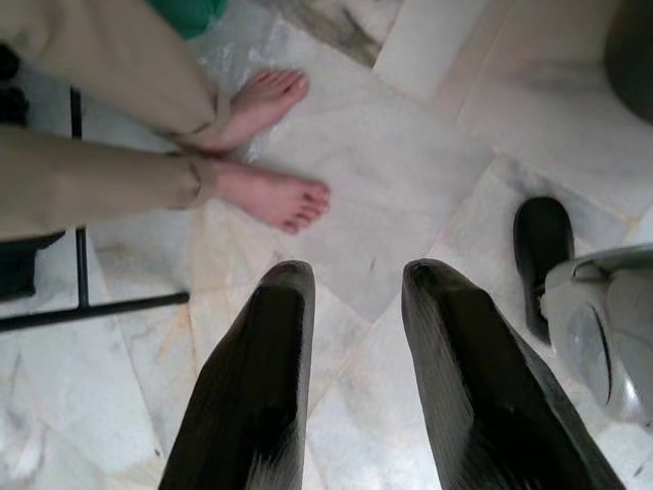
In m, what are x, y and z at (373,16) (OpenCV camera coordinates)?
(0.068, -0.362, 0.649)

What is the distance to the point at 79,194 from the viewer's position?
0.426 m

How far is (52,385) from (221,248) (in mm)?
559

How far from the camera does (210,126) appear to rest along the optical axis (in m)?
0.565

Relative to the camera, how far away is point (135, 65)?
394mm

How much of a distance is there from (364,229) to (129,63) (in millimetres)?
394

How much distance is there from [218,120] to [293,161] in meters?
0.158

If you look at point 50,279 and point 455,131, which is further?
point 50,279

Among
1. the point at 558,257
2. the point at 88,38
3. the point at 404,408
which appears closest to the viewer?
the point at 88,38

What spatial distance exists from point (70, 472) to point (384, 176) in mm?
938

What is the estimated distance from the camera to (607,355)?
0.253 m

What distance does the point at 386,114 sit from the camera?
2.115ft

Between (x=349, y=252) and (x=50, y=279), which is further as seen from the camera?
(x=50, y=279)

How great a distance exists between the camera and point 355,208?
66.3cm

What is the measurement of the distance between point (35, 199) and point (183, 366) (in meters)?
0.489

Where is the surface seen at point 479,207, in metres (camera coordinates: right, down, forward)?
(0.217, -0.056, 0.604)

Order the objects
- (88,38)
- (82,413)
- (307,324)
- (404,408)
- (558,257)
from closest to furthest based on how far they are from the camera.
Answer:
(307,324), (88,38), (558,257), (404,408), (82,413)

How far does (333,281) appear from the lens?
678 mm

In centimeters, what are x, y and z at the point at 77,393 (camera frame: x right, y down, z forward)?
(-55.7, 32.4, 90.0)

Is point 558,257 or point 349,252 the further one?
point 349,252

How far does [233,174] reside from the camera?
649mm

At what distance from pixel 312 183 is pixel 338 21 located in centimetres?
26.8

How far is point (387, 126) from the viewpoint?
64.4cm
